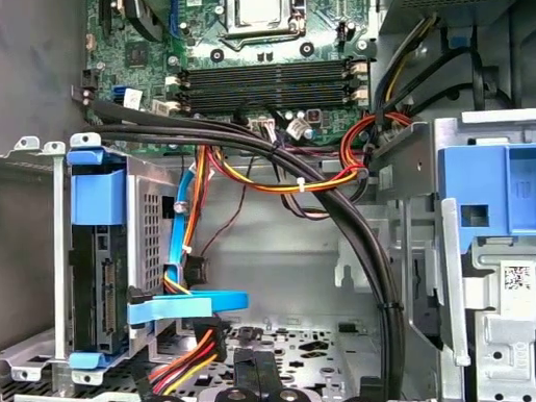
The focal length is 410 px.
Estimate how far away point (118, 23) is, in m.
0.36
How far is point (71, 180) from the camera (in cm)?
22.3
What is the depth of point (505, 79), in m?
0.32
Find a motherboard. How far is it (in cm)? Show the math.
Location: (210, 33)
Endpoints: (86, 47), (374, 47)
Apparent span = 374 - 86 = 288 px
Physical span ~ 24.5 cm
Depth = focal length * physical span / apparent span = 410 * 24.5 / 288 = 34.9 cm
